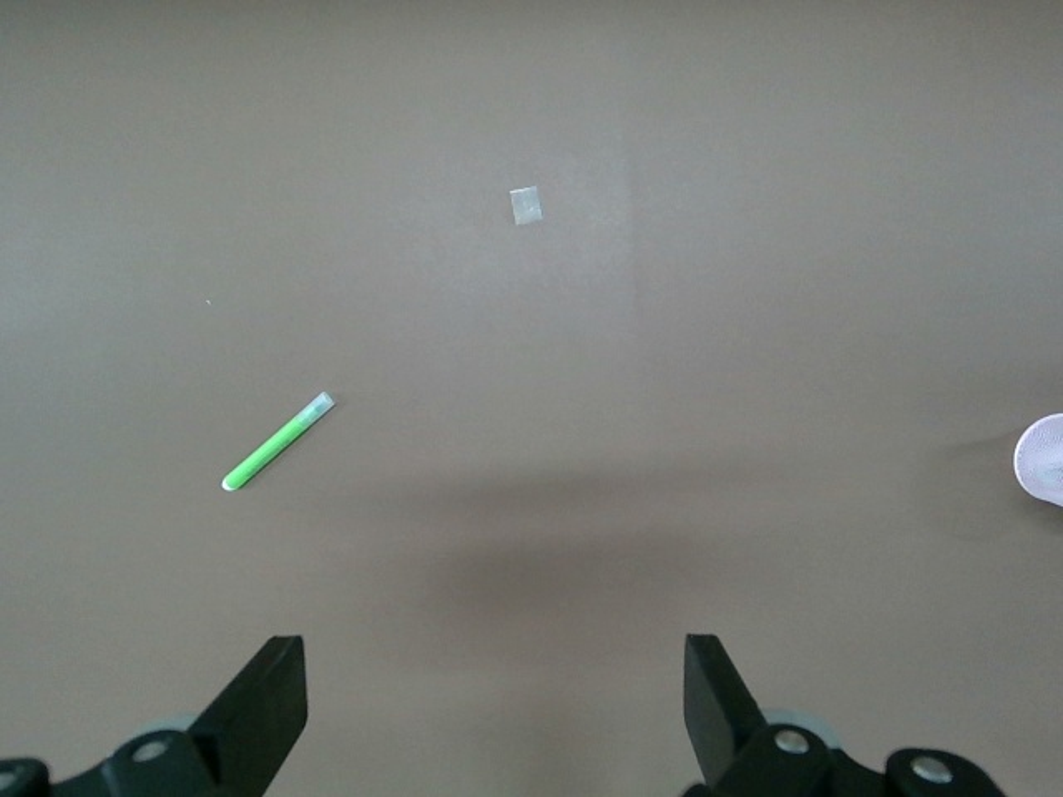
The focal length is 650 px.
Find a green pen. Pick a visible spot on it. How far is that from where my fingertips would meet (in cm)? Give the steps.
Where the fingertips would meet: pixel (496, 649), depth ≈ 16.4 cm
Green pen: pixel (289, 432), depth ≈ 58.9 cm
Ahead = object depth - fingertip depth = 58.9 - 16.4 = 42.5 cm
Right of the fingertips ≈ -21.6 cm
Down from the fingertips ≈ -3.8 cm
Straight-line distance = √(ahead² + right² + down²) = √(42.5² + (-21.6)² + (-3.8)²) = 47.8 cm
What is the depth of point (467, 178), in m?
0.566
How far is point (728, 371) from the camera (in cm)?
57.9
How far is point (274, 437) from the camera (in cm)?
59.1
